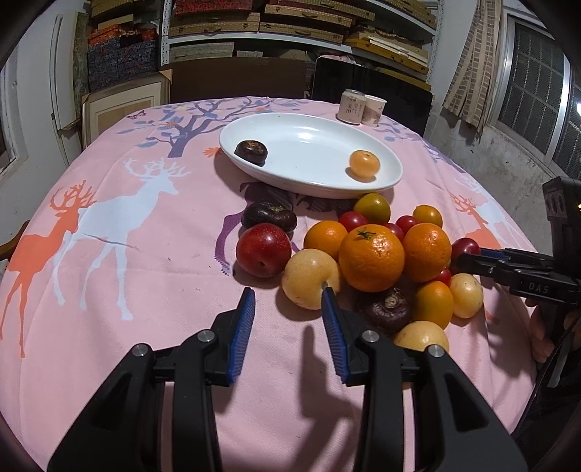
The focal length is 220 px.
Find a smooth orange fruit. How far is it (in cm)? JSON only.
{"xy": [372, 257], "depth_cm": 12.6}
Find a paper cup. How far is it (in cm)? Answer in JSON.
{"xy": [374, 104], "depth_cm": 48.3}
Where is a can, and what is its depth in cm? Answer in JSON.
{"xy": [352, 107], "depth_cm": 47.8}
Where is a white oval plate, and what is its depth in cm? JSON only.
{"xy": [309, 150], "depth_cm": 32.4}
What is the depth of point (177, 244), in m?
0.173
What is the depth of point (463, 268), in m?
0.164
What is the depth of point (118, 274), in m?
0.141
